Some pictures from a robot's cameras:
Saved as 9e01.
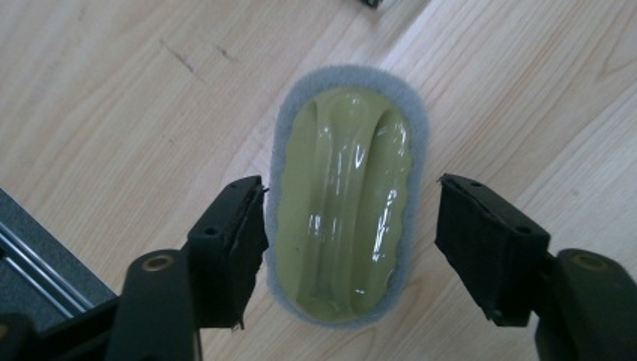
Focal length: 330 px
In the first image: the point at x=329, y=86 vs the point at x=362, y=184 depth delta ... 1.9 inches
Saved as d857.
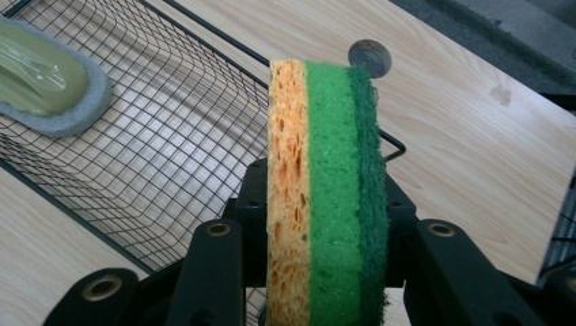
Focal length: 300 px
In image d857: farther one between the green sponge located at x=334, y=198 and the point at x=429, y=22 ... the point at x=429, y=22
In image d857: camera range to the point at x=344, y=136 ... 2.9 inches
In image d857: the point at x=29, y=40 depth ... 9.5 inches
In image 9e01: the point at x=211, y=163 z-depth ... 7.9 inches
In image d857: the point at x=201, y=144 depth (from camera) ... 10.9 inches
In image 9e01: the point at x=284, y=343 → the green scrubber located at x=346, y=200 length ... 4.6 inches
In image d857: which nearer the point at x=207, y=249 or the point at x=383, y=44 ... the point at x=207, y=249
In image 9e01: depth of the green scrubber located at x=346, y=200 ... 5.3 inches
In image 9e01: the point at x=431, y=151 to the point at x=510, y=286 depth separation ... 4.2 inches
